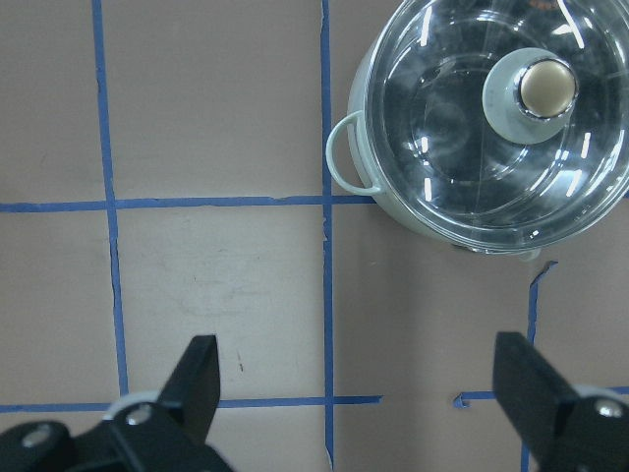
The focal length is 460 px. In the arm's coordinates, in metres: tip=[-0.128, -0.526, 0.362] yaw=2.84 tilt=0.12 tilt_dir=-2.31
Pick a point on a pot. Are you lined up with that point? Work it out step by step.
Pot: at (498, 120)
Going straight down, the gripper lands at: (324, 236)
Error right in the picture: about 0.126 m
Error up in the picture: about 0.102 m
Picture right, in the arm's axes = (cos(yaw), sin(yaw)) = (cos(2.84), sin(2.84)) = (-0.955, 0.297)
Picture up, in the arm's axes = (-sin(yaw), cos(yaw)) = (-0.297, -0.955)
Move = error right * picture right + error up * picture up = 0.126 * (-0.955, 0.297) + 0.102 * (-0.297, -0.955) = (-0.151, -0.060) m
New position = tip + move = (-0.128, -0.526) + (-0.151, -0.060) = (-0.279, -0.586) m
Distance to move = sqrt((-0.151)^2 + (-0.060)^2) = 0.162 m
Lined up (within 0.02 m)? 0.162 >= 0.02, so no
